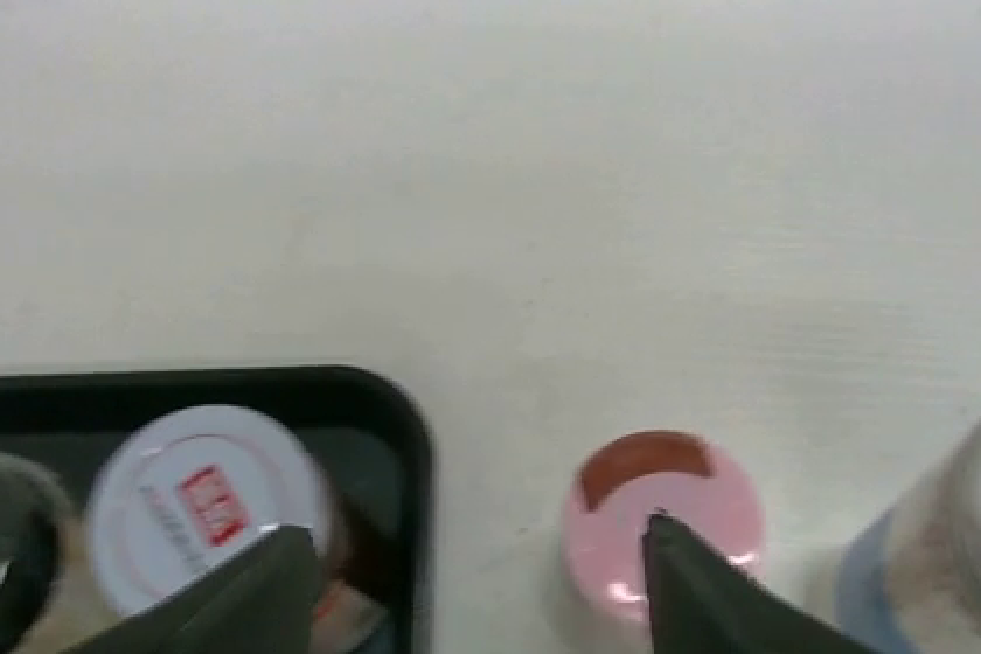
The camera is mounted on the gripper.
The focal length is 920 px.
- Where in the image can you see a small pink-lidded jar? It may not be in the frame, in which case answer can't see it.
- x=715, y=505
